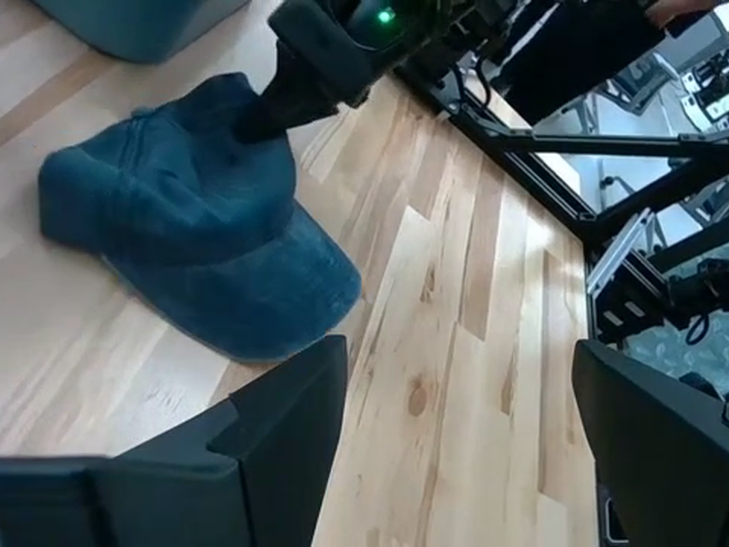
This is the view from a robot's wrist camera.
1. After spinning the image a full circle, would the blue hat lie right or left of centre?
left
2. Which way should the blue hat slide to reach the nearer side edge of the photo, left or right?
left
3. Hooking the blue bin at column 137, row 29 and towing it rightward across the picture would take it which way, away from the centre or toward the centre?
toward the centre
4. If the image were rotated by two quarter turns, would the blue bin at column 137, row 29 sit on the right or left?
right
